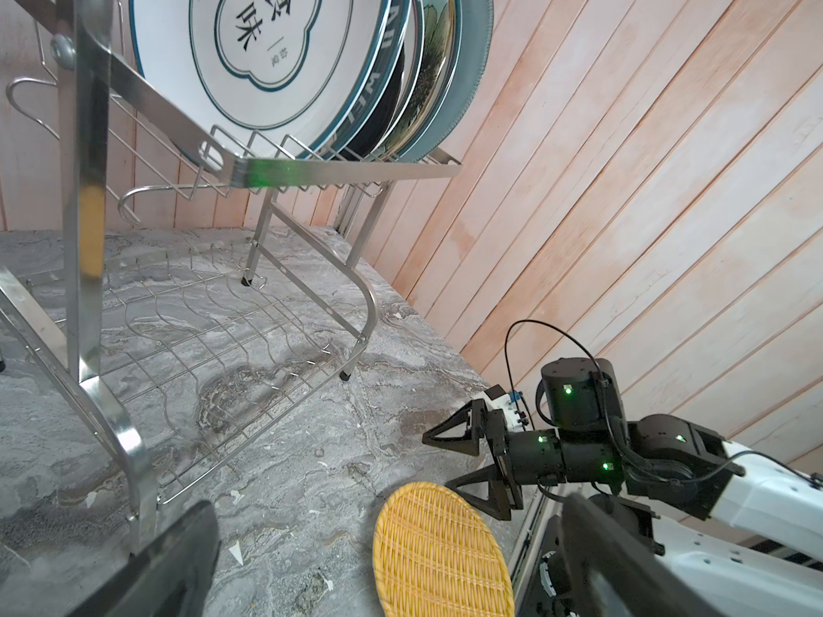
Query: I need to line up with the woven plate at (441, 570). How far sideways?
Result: 6.4 centimeters right
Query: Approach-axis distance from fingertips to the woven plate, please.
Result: 17.0 centimeters
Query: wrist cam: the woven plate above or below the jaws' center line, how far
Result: 32.9 centimeters down
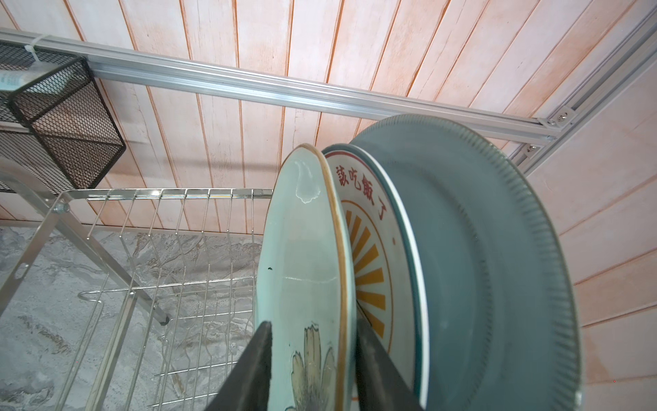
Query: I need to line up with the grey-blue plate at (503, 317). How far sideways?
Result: 7.9 centimeters right
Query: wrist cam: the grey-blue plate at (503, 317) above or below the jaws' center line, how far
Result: 0.5 centimeters up
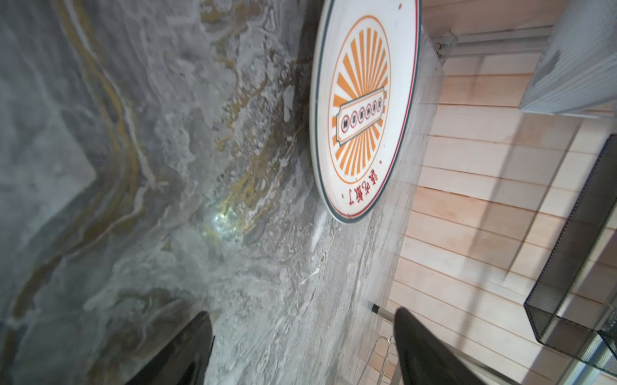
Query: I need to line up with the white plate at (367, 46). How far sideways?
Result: 4.8 centimeters right
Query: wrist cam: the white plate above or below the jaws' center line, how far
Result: 11.0 centimeters up
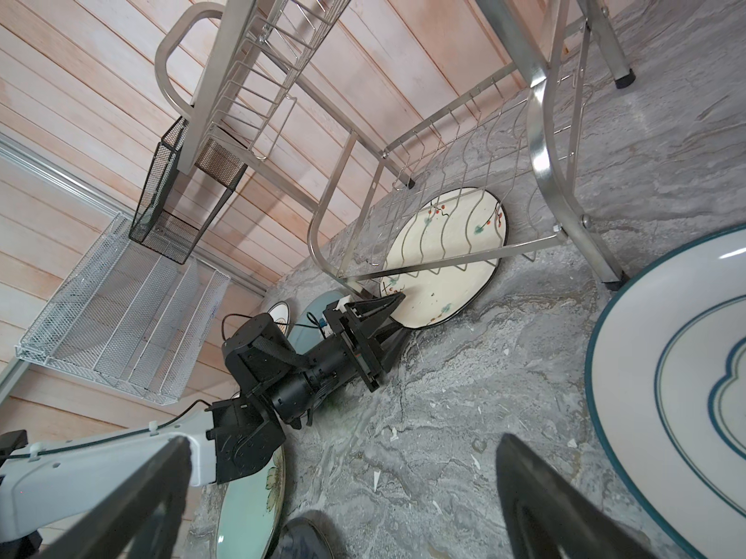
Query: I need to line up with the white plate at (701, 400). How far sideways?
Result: 22.1 centimeters right
